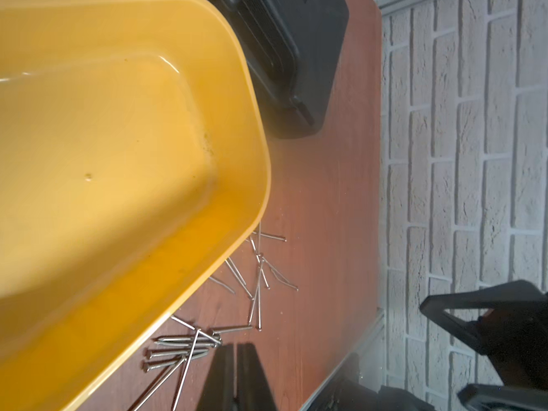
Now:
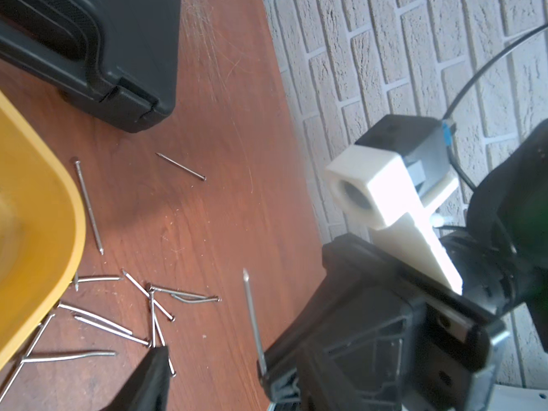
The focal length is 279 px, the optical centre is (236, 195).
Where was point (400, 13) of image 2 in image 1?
[517, 92]
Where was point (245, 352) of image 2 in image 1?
[302, 342]
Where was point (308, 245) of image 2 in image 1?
[367, 277]
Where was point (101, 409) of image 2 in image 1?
[219, 327]
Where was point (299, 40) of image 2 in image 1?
[406, 93]
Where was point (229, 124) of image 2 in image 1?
[333, 151]
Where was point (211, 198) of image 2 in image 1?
[309, 206]
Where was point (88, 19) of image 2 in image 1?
[292, 59]
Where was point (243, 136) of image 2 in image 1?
[341, 163]
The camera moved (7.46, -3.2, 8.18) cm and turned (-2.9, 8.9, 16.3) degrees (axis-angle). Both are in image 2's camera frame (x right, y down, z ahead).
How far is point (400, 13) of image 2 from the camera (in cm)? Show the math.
Match in image 1: (517, 92)
Lens distortion: small, but non-square pixels can throw off triangulation
Depth ~ 51.6 cm
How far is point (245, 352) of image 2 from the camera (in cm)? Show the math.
Match in image 1: (302, 342)
Lens distortion: small, but non-square pixels can throw off triangulation
Depth ~ 36.6 cm
